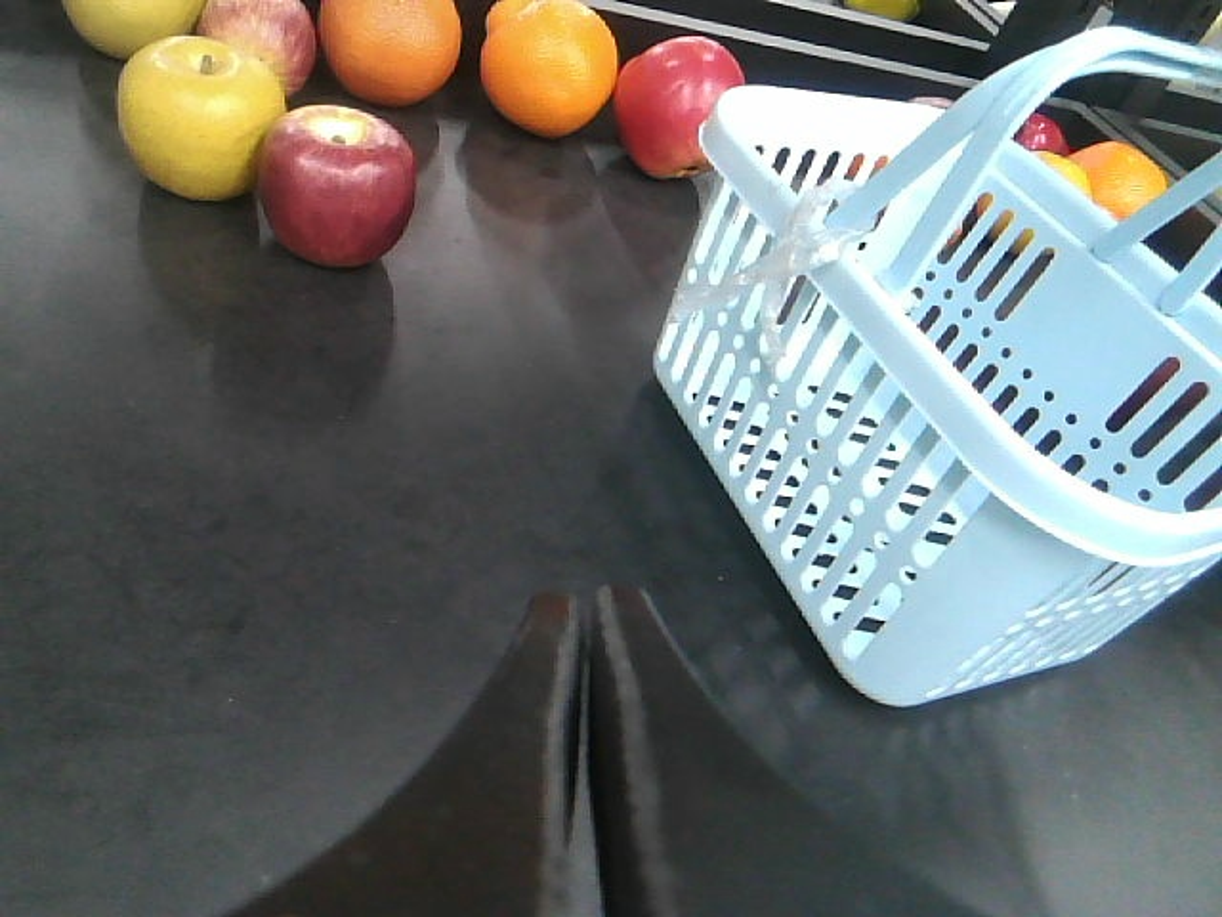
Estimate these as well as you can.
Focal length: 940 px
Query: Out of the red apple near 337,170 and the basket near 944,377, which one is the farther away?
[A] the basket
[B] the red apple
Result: [B]
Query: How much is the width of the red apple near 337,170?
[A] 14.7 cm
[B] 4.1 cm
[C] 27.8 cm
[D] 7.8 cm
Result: [D]
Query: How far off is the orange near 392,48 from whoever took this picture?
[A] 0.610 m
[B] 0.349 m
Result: [A]
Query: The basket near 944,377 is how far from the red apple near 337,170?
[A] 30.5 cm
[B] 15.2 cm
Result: [A]
